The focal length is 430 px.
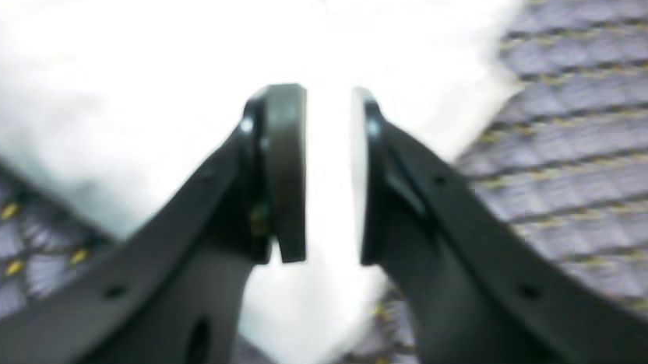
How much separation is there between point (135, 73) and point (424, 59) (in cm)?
15.3

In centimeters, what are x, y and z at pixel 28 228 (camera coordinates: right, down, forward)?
(-13.9, 2.1, 20.3)

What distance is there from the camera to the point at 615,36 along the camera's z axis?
256 millimetres

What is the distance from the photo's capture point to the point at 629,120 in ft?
0.83

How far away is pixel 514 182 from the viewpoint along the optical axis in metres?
0.24

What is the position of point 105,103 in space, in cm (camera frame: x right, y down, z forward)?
(-10.3, -3.7, 19.9)

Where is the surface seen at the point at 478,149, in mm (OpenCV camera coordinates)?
(86, -18, 236)

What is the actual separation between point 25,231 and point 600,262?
0.30 m

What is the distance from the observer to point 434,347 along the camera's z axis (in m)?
0.08

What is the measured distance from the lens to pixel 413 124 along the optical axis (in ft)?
0.75

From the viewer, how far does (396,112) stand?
8.99 inches

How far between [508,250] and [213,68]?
0.601 feet

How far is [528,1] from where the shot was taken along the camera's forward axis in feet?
0.82

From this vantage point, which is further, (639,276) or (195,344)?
(639,276)

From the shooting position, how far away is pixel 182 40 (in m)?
0.21

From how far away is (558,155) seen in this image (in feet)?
0.80

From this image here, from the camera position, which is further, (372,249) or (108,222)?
(108,222)

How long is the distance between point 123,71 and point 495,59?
0.20 meters

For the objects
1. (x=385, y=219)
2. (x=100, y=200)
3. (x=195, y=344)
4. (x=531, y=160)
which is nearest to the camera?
(x=195, y=344)

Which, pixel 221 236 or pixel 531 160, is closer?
pixel 221 236

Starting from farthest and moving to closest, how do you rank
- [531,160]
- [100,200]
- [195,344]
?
[531,160] → [100,200] → [195,344]

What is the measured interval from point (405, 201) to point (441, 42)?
18.3cm

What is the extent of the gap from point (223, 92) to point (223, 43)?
0.03 m
